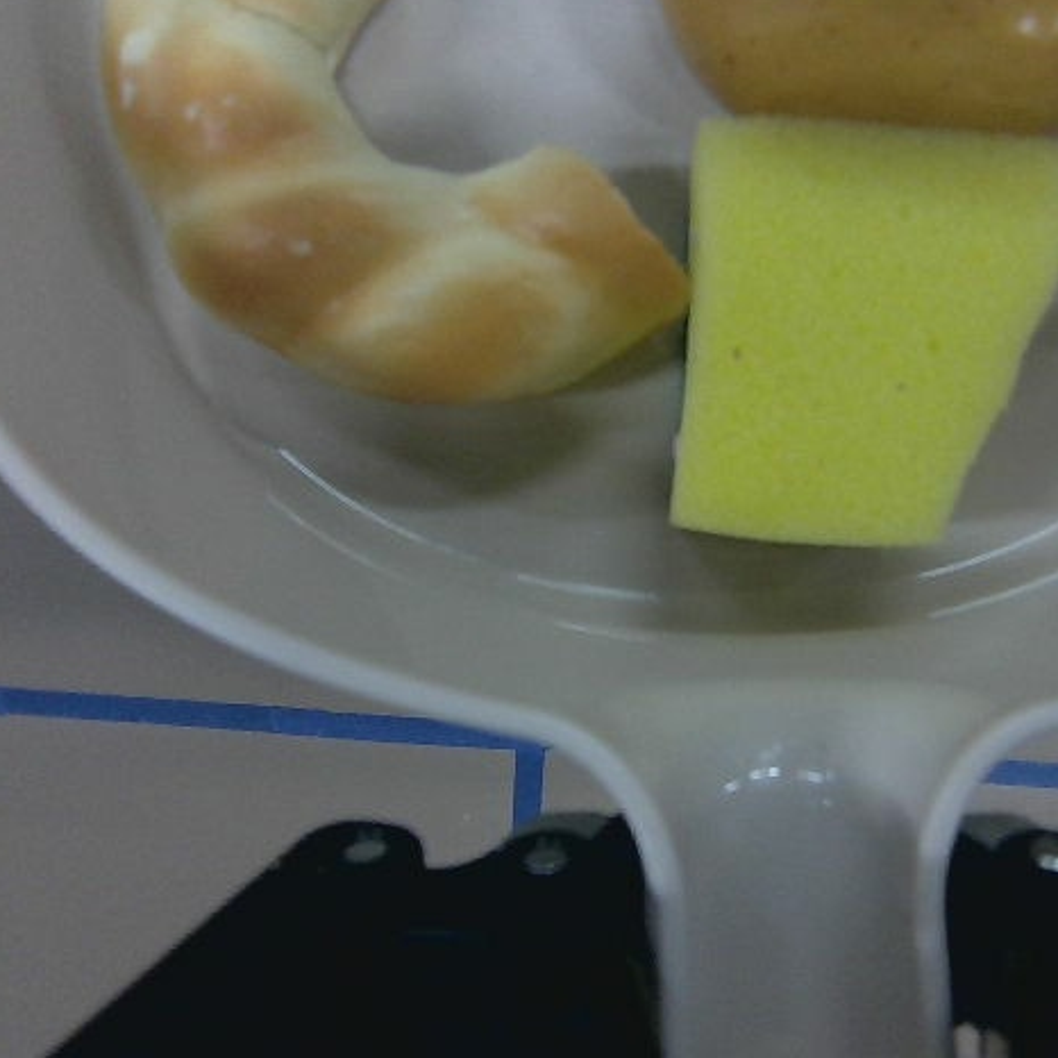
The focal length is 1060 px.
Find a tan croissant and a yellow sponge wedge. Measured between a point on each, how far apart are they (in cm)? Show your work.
Tan croissant: at (414, 284), depth ≈ 14.6 cm
Yellow sponge wedge: at (882, 264), depth ≈ 14.7 cm
Difference across the image ≈ 6.4 cm
Depth difference = 14.7 − 14.6 = 0.1 cm
Total distance = √(difference across the image² + depth difference²) = √(6.4² + 0.1²) = 6.4 cm
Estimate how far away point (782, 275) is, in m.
0.147
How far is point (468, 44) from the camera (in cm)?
17.1
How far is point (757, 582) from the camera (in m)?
0.177
